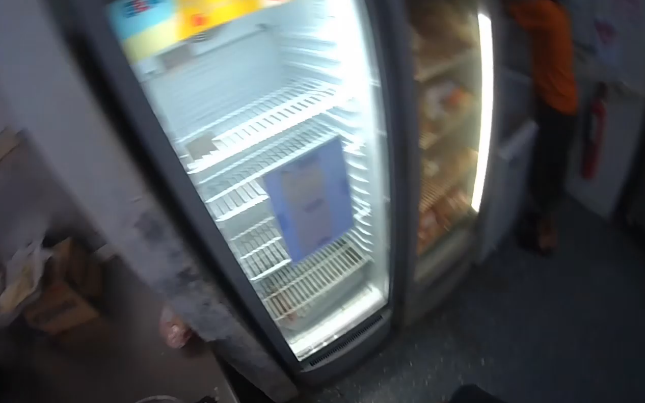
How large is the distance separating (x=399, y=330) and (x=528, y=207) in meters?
0.96

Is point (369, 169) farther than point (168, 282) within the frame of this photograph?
Yes

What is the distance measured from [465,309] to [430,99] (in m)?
1.21

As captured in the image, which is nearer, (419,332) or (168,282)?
(168,282)

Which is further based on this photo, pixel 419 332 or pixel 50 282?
pixel 419 332

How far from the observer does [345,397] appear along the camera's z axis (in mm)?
1301

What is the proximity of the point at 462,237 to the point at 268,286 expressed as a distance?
99.0 centimetres

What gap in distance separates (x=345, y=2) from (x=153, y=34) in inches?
16.41

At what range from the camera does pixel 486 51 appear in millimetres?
956

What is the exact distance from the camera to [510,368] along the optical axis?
51.21 inches

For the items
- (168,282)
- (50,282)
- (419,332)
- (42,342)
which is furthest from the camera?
(419,332)

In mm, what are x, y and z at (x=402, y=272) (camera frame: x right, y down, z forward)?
(338, 282, 1241)

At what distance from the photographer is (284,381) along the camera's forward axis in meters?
1.13

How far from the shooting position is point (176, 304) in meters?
0.66

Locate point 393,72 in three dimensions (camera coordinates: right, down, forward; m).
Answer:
(0.176, -0.294, 0.674)

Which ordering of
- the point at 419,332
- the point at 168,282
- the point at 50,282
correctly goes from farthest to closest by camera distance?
the point at 419,332 → the point at 50,282 → the point at 168,282

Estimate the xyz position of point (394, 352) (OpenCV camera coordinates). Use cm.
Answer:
(39.7, 74.3, 143.8)

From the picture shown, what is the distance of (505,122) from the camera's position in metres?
1.13

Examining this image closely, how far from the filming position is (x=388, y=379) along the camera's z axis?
1.34 m

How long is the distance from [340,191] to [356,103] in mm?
226

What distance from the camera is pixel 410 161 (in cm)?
85.0

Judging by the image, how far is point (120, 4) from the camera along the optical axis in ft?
1.09

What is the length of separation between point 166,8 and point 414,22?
56.8 centimetres
